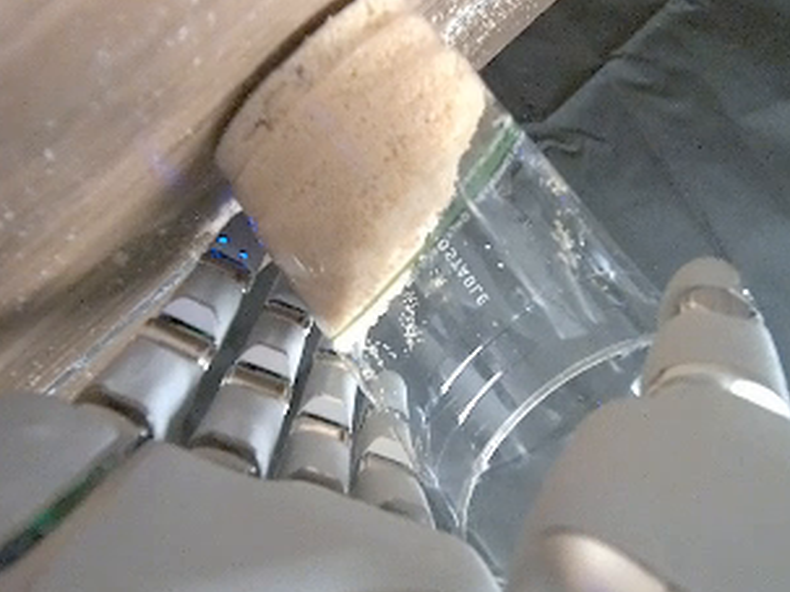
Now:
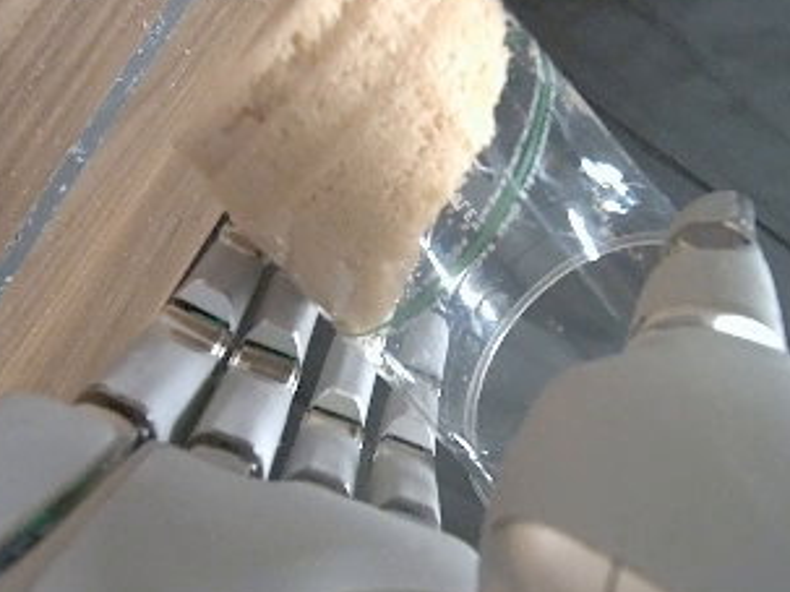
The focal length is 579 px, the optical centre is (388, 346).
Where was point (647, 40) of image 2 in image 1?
[697, 249]
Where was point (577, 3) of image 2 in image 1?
[640, 192]
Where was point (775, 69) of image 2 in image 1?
out of view
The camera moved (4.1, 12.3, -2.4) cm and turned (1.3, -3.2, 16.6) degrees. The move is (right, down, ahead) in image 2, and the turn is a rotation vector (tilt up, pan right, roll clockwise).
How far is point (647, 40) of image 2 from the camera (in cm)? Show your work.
Match in image 1: (697, 249)
Lens distortion: small, but non-square pixels can throw off triangulation
Depth by eye ≈ 60.0 cm
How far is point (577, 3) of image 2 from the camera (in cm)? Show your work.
Match in image 1: (640, 192)
Lens distortion: small, but non-square pixels can throw off triangulation
Depth by eye ≈ 59.2 cm
